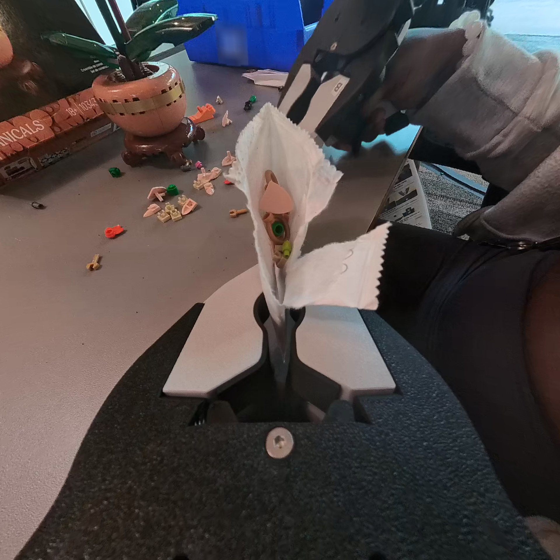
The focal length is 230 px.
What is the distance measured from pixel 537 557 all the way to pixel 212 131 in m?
0.38

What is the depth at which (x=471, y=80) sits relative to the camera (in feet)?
0.65

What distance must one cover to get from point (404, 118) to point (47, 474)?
1.229 ft

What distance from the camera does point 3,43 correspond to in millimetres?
214

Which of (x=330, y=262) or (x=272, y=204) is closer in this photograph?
(x=330, y=262)

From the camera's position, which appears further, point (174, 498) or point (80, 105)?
point (80, 105)

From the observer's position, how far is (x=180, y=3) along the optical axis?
38.2 cm

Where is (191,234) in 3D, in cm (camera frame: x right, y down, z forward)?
(-7.5, -3.9, 19.8)

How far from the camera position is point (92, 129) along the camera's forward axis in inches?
10.92

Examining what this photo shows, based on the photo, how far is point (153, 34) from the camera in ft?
0.58

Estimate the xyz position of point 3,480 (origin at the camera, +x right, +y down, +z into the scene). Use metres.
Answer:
(-0.130, 0.094, 0.110)

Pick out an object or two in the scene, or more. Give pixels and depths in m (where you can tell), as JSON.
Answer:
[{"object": "grey table", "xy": [91, 318], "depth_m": 0.158}, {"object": "torn white paper bag", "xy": [281, 151], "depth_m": 0.101}, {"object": "blue bin", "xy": [242, 30]}, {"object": "box", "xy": [36, 130], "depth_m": 0.234}, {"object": "green stud", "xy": [277, 227], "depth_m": 0.124}]

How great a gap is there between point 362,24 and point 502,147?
16.9cm

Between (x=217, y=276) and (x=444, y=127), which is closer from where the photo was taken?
(x=217, y=276)

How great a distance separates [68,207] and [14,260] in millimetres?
67

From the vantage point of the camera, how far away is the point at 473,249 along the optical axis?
28.6cm

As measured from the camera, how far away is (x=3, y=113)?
0.22m

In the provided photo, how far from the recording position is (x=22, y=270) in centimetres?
18.7
